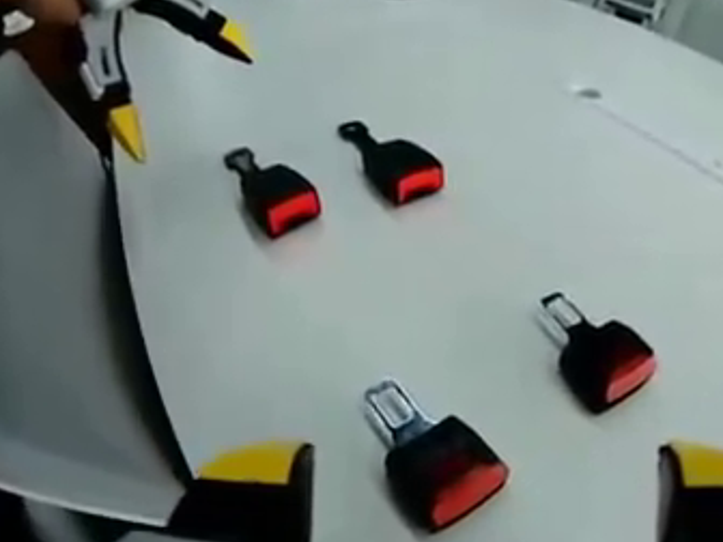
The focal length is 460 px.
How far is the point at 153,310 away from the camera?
0.314 m

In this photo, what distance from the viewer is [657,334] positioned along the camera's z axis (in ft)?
0.864

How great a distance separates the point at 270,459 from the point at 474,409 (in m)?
0.173

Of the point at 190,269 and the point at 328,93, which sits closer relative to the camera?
the point at 190,269

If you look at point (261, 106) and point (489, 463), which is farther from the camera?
point (261, 106)

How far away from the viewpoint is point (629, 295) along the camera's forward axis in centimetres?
29.0

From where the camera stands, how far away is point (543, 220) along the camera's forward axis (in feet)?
1.164

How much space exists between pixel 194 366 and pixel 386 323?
13.0cm

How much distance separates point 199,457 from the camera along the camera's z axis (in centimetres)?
23.6

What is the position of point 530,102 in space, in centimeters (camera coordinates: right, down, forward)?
(20.7, -21.5, 51.7)

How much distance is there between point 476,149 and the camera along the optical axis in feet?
1.433

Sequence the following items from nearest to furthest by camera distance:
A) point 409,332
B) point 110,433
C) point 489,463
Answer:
point 489,463
point 110,433
point 409,332

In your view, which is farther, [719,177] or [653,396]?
[719,177]

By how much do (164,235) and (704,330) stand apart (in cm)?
44.1

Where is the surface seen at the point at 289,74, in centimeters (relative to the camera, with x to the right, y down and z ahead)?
(-11.5, -28.0, 61.3)

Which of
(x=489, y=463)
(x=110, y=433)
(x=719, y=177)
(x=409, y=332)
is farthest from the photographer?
(x=719, y=177)

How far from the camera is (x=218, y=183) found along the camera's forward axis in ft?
1.384

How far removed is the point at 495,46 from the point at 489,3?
367 millimetres

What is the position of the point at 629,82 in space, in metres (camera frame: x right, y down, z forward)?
(0.409, -0.299, 0.578)

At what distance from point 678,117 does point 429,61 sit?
0.380 metres

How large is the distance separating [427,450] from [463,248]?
0.572 feet

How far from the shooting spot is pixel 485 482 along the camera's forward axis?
0.640 feet

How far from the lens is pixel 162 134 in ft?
1.670
